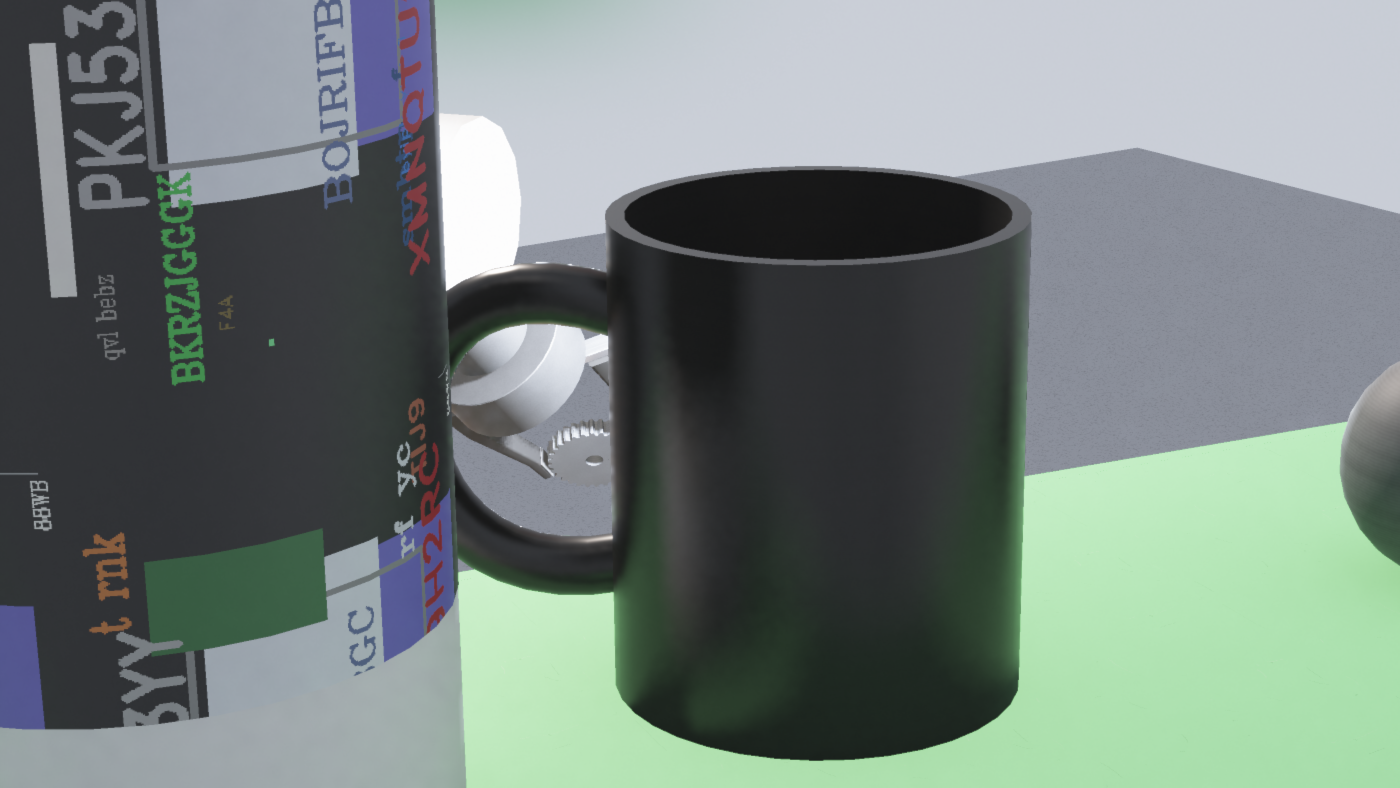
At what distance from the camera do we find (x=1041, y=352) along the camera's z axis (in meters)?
5.277

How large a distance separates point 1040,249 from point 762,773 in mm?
5759

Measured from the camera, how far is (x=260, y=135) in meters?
0.305

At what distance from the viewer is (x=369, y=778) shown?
33.8cm

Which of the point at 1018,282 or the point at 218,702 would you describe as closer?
the point at 218,702

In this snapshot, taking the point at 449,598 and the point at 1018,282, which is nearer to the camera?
the point at 449,598

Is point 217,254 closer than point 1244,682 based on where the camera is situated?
Yes

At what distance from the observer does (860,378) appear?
381 mm

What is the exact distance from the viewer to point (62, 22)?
29.2cm

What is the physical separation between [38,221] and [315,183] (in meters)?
0.033

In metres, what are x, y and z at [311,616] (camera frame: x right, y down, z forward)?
(-0.049, 0.028, 0.325)

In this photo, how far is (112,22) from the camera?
29.3cm

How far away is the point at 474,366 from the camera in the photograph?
1.403 metres

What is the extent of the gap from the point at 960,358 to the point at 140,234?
5.32 inches

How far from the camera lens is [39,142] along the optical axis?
29.5 cm

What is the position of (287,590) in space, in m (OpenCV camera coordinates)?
(-0.051, 0.024, 0.322)
